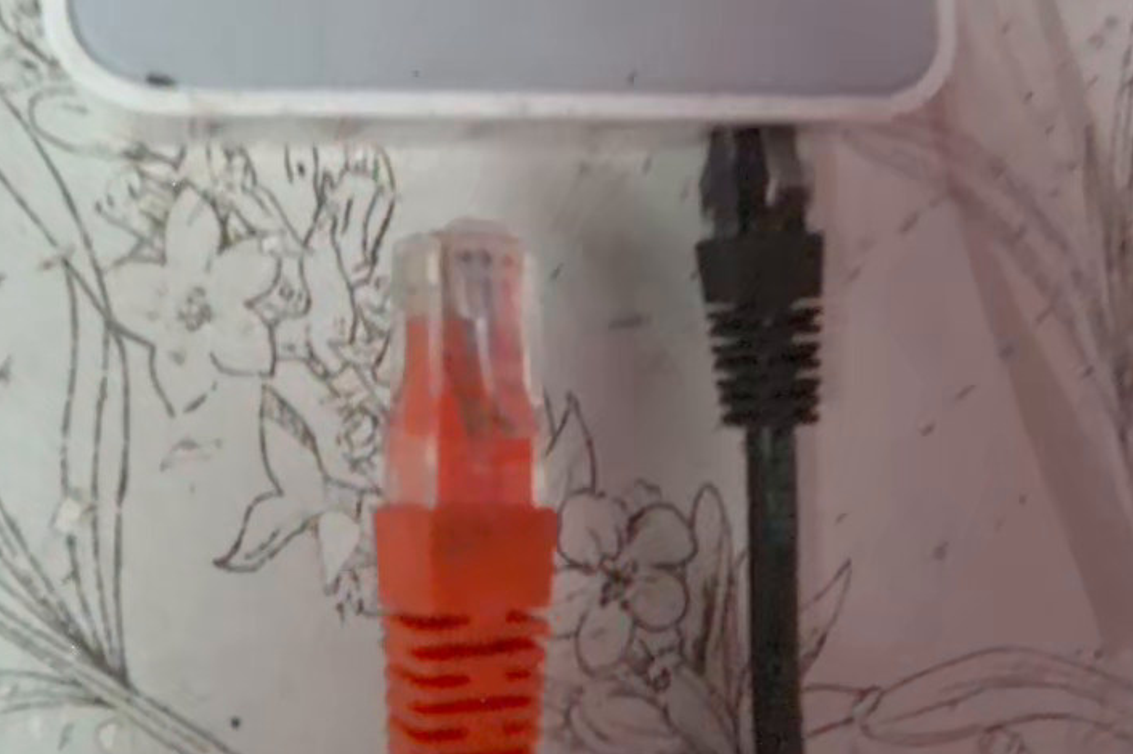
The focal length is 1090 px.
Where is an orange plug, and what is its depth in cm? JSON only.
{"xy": [464, 533], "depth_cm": 8.5}
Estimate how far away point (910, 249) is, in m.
0.152
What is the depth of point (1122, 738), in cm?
15.4
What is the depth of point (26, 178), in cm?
12.6
